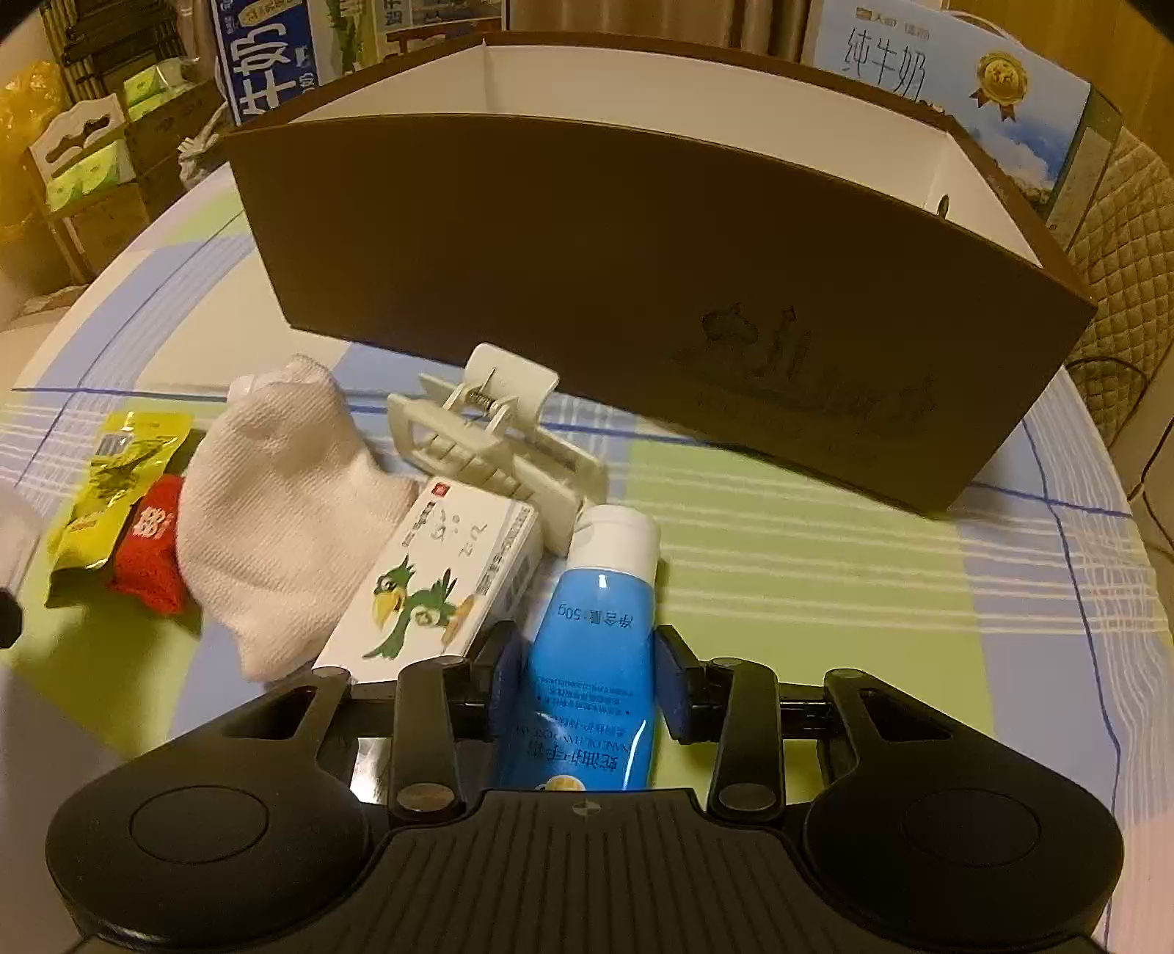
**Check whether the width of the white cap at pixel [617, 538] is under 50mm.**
Yes.

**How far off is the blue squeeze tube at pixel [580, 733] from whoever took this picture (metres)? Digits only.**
0.122

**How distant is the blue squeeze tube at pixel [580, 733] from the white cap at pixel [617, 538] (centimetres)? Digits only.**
5.3

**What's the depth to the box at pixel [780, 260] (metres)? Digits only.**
0.144

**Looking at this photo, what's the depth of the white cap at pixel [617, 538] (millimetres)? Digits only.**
149

